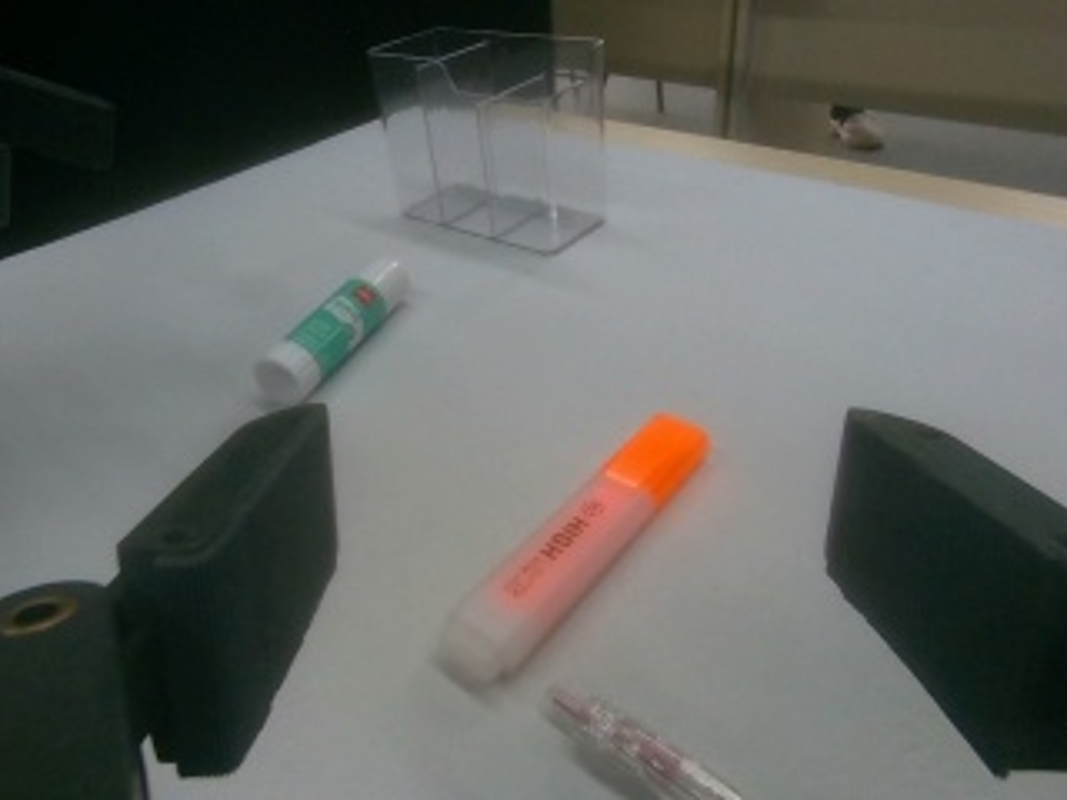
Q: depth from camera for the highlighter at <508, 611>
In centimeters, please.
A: 20.6 cm
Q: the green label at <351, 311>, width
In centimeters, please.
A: 2.4 cm
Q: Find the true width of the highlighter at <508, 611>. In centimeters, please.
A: 2.4 cm
